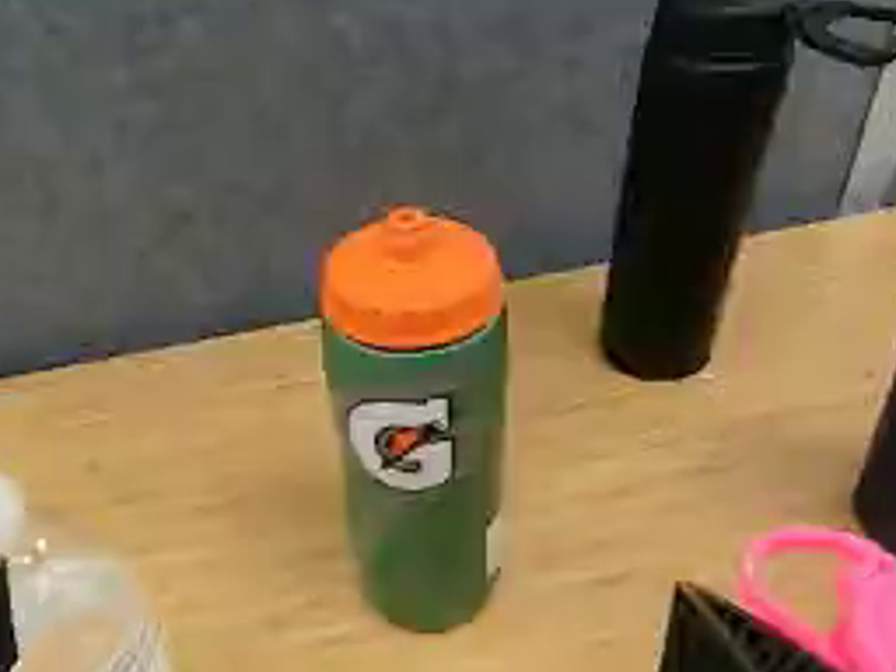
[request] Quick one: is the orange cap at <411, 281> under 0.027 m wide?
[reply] no
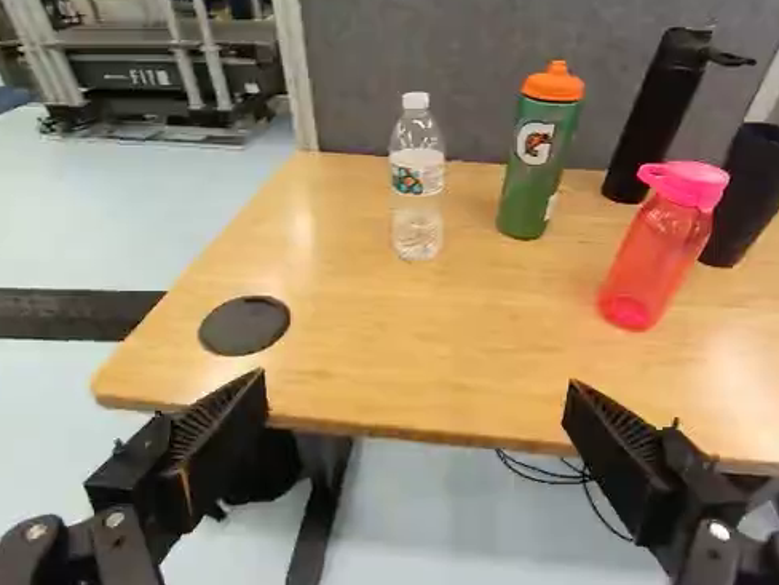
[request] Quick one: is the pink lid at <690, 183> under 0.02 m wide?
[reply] no
